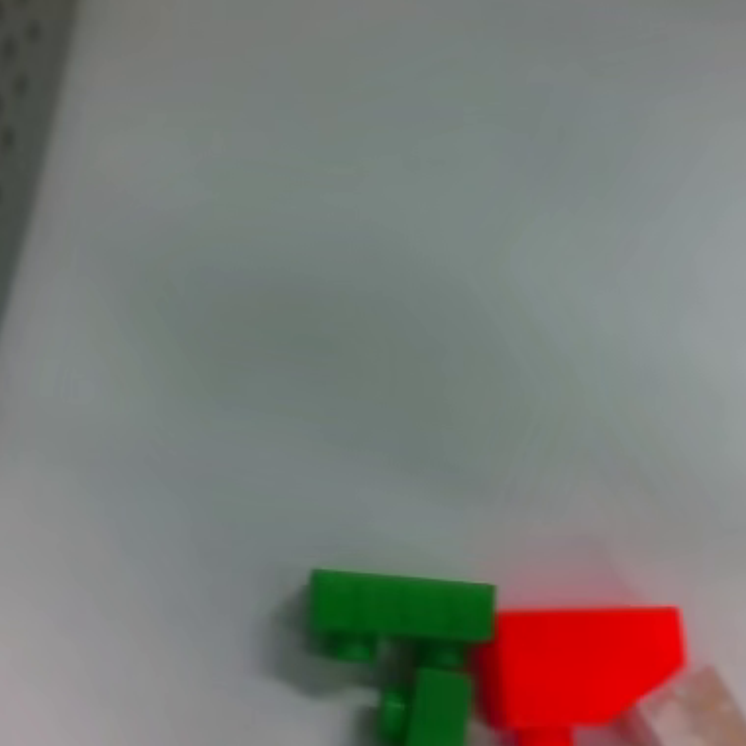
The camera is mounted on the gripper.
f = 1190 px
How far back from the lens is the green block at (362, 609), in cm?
20.0 centimeters

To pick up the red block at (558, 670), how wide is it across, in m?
0.019 meters

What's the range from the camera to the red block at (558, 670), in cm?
20.0 centimeters

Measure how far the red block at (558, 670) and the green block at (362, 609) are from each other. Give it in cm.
3.4 centimeters

